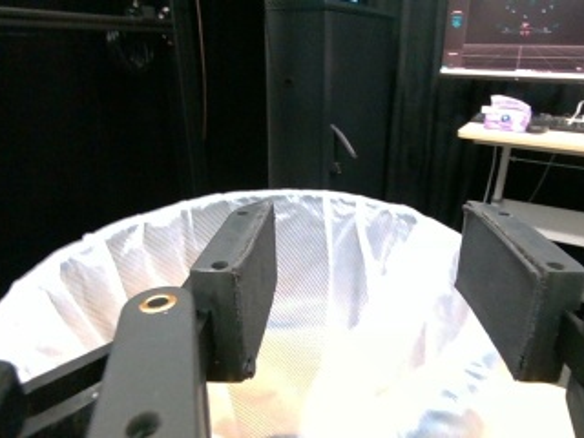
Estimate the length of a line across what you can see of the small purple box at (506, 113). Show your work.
True size ≈ 11.3 cm
Edge pixels: (504, 130), (508, 98)
Size in pixels = √((508 − 504)² + (130 − 98)²) = 32 px
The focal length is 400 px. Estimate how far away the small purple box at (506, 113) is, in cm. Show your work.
Depth = focal length × true size ÷ size in pixels = 400 × 11.3 ÷ 32 = 141.2 cm
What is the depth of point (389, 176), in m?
2.26
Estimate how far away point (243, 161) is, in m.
1.68
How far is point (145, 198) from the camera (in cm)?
138.9
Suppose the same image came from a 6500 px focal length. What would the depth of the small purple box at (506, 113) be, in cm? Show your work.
Depth = focal length × true size ÷ size in pixels = 6500 × 11.3 ÷ 32 = 2295.3 cm
